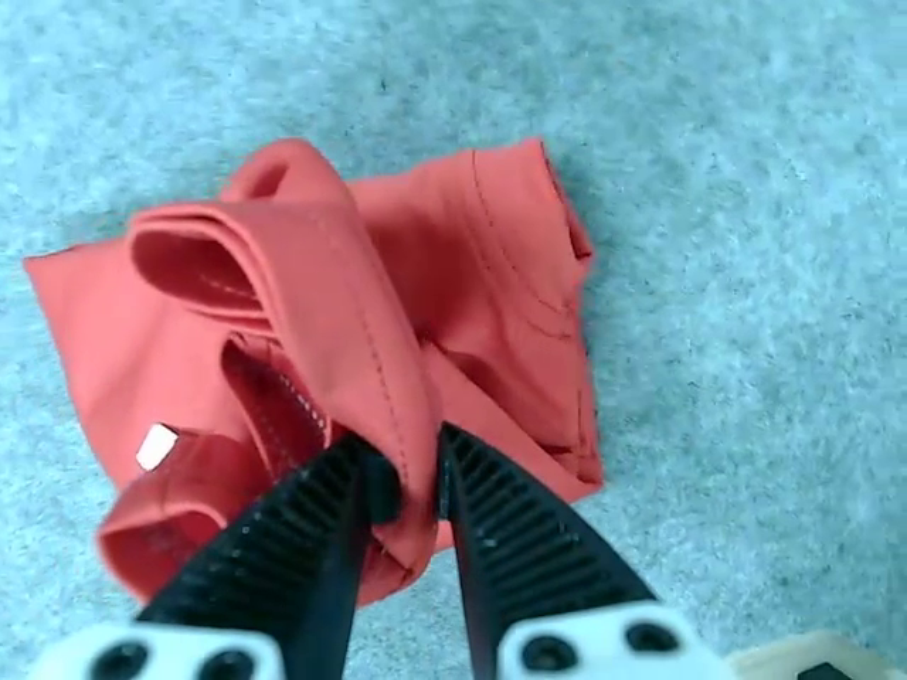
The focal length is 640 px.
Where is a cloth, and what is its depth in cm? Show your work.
Pixel: (461, 340)
Opposite edges: (86, 434), (579, 305)
Apparent size = √((579 - 86)² + (434 - 305)²) = 510 px
Real size ≈ 17.2 cm
Depth = focal length · real size / apparent size = 640 · 17.2 / 510 = 21.6 cm
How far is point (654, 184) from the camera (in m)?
0.221
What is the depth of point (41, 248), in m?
0.218
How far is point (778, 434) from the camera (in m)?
0.240
